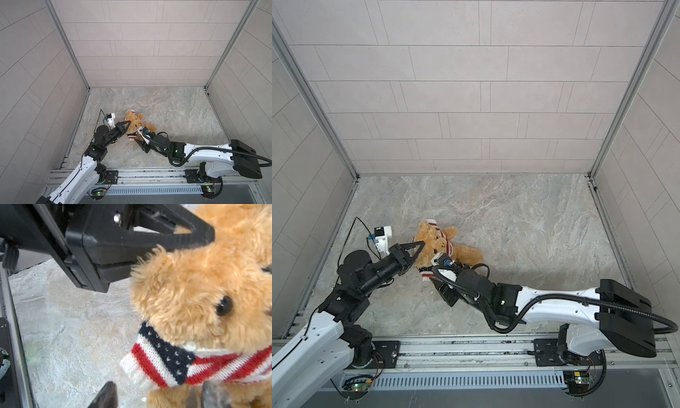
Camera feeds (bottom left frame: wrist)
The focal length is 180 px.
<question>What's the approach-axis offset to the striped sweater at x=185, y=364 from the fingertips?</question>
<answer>0.032 metres</answer>
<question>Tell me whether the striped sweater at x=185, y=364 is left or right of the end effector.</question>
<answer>Right</answer>
